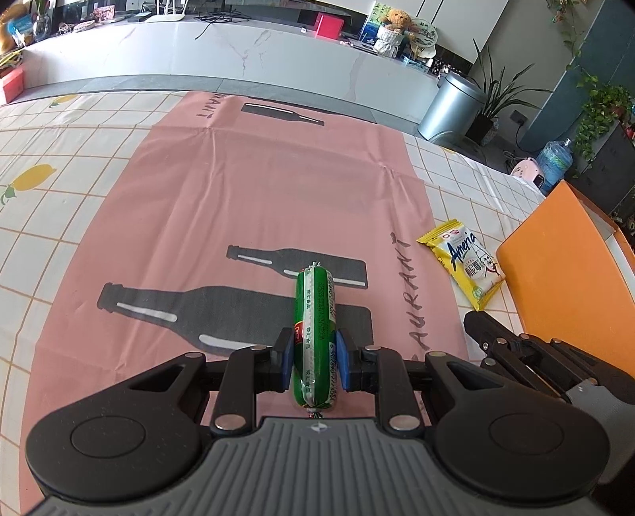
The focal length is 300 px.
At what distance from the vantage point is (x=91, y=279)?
0.484ft

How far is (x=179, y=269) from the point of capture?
17.2 cm

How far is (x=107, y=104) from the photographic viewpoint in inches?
10.22

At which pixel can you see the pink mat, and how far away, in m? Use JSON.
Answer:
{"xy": [238, 206], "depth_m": 0.217}

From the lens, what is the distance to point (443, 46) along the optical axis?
1.323m

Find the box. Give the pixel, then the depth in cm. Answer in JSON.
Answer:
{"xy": [564, 269], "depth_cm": 19.3}

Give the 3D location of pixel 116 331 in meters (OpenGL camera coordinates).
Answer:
(-0.114, -0.041, -0.137)

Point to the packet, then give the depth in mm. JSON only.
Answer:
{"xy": [467, 263], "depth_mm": 236}

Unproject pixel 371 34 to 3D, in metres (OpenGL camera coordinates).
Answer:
(0.294, 1.235, -1.277)

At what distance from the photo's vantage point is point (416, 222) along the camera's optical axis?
266 mm

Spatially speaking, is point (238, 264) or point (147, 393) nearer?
point (147, 393)

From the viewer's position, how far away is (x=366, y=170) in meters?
0.291

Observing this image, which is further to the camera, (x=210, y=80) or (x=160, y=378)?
(x=210, y=80)

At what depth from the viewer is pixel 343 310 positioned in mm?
190

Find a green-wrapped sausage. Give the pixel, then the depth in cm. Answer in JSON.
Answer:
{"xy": [315, 318], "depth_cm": 14.3}

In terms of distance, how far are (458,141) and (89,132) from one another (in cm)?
164.7

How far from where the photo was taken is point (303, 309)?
0.149 metres

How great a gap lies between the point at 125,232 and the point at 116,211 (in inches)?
0.97

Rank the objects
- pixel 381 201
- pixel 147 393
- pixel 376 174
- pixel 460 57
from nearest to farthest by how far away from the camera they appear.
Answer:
pixel 147 393, pixel 381 201, pixel 376 174, pixel 460 57

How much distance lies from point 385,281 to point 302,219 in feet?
0.258

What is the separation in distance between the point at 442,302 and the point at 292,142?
208mm
